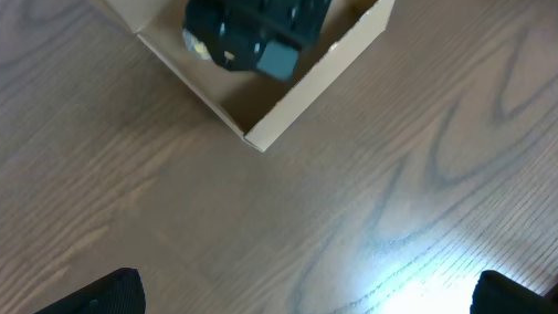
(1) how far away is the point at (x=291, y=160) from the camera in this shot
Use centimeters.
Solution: 39.2 cm
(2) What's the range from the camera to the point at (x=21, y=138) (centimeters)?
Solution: 43.6 cm
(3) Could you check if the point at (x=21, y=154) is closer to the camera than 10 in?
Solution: no
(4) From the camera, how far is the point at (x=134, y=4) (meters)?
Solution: 0.325 m
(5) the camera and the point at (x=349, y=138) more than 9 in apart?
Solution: yes
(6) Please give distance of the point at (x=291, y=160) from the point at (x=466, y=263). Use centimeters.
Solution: 21.3 cm
